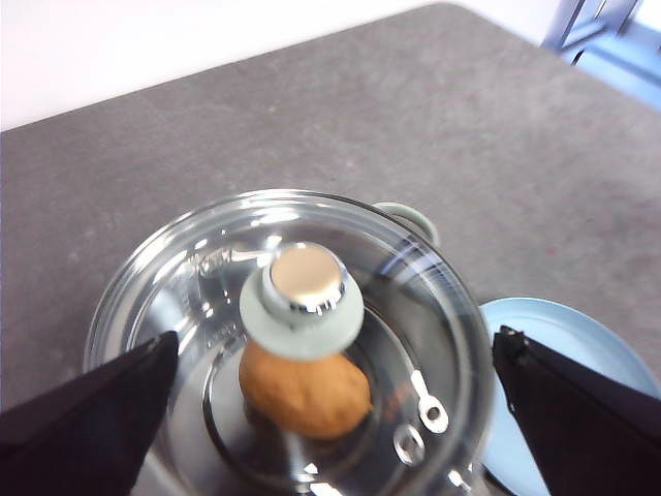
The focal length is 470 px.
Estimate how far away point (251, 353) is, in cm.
32.4
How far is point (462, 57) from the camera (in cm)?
83.6
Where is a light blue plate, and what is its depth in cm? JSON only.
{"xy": [554, 324], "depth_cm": 47.5}
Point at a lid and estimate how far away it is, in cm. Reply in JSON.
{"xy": [418, 346], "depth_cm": 34.5}
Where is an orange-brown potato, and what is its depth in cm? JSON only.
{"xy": [317, 398], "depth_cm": 30.5}
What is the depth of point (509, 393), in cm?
12.4
